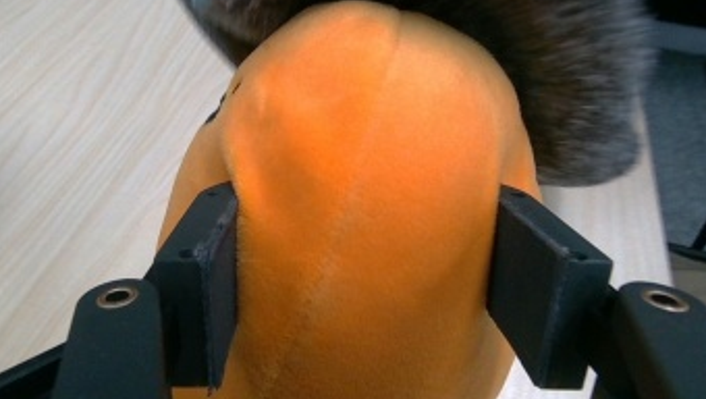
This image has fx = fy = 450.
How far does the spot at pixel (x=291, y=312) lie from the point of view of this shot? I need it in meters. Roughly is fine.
roughly 0.08 m
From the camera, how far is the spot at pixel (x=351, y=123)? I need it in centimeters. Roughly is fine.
roughly 8 cm
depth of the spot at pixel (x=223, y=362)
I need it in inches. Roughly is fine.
roughly 3 in
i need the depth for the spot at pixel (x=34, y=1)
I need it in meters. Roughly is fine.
roughly 0.38 m
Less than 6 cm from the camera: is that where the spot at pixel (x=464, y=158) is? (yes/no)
no
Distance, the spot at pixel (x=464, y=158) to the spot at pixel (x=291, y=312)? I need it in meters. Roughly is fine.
roughly 0.04 m
